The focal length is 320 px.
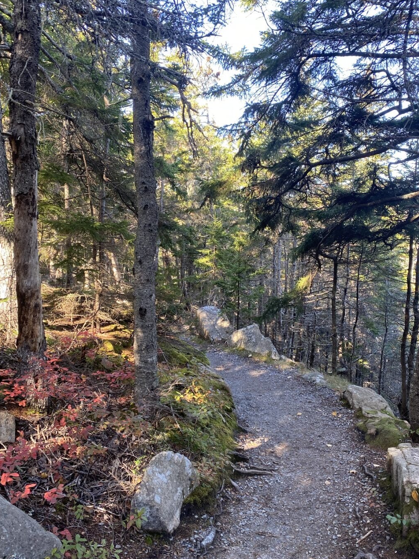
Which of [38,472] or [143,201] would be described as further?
[143,201]

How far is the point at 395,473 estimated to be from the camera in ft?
14.9

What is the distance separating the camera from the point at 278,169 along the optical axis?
8850mm

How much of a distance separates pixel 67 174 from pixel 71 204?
5.79 ft

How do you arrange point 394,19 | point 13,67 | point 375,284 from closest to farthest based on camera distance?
1. point 13,67
2. point 394,19
3. point 375,284

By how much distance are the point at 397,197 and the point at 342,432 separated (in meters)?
5.38

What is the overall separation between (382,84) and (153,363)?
7.75m

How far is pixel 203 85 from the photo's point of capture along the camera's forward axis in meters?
5.69

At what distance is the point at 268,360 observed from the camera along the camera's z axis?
1312 centimetres

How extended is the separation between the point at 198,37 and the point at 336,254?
10.2 metres

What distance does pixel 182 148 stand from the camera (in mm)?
20407

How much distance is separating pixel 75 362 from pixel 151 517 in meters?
2.85

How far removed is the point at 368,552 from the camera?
3694 millimetres

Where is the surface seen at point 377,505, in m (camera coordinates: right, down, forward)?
(2.28, 3.07, 4.49)

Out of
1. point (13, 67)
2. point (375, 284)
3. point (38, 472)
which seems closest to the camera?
point (38, 472)

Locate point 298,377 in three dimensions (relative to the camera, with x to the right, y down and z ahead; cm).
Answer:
(304, 334, 1110)

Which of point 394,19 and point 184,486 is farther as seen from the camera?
point 394,19

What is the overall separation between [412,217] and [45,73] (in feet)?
28.3

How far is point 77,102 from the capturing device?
5785mm

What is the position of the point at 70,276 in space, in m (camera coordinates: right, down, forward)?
(-3.27, -0.08, 7.52)

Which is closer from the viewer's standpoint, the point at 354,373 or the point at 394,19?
the point at 394,19

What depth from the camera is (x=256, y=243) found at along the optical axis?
16.9 metres

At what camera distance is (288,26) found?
264 inches
